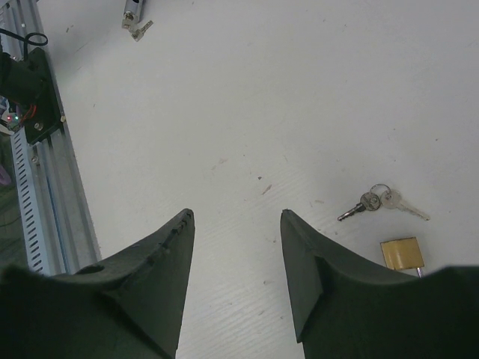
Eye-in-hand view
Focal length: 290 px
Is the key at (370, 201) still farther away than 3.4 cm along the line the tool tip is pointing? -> Yes.
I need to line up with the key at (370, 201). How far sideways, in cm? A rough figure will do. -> 13 cm to the right.
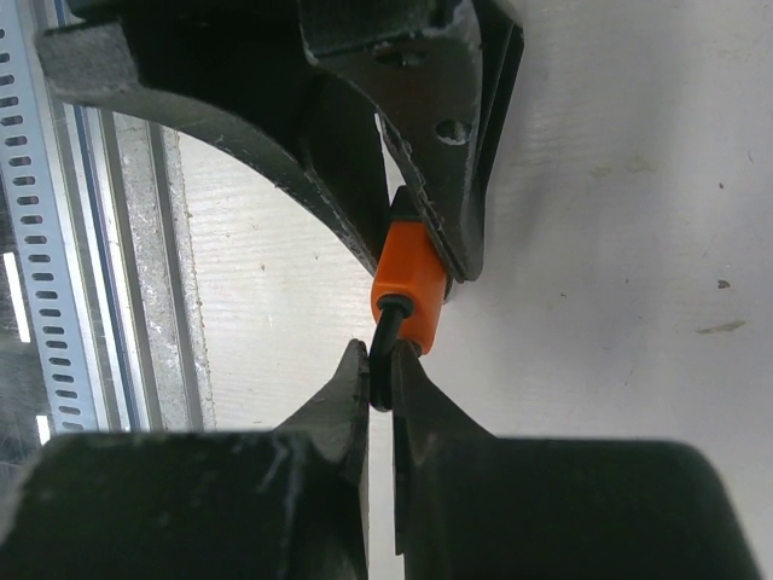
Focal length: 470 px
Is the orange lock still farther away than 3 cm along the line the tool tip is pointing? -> No.
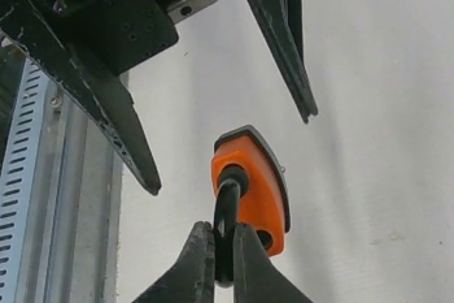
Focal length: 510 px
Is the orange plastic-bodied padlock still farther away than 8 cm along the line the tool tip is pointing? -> No.
